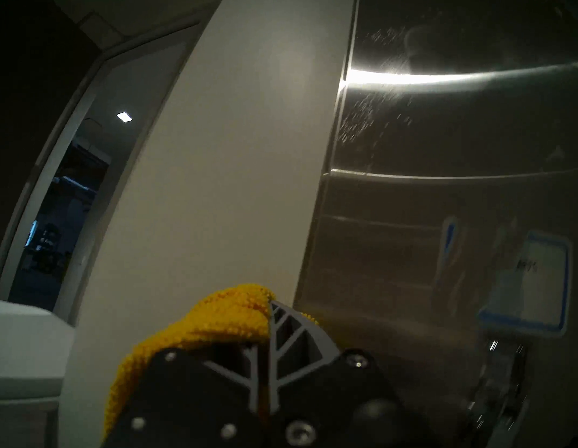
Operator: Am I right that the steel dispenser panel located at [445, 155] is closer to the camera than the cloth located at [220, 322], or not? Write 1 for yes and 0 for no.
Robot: 0
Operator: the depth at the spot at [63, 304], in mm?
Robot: 2821mm.
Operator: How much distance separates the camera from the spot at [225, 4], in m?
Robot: 0.481m.
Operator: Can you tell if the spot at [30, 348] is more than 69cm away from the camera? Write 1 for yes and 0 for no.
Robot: 0
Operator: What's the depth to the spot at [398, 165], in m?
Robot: 0.184m.
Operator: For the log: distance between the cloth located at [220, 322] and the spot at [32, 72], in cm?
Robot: 179.5cm.
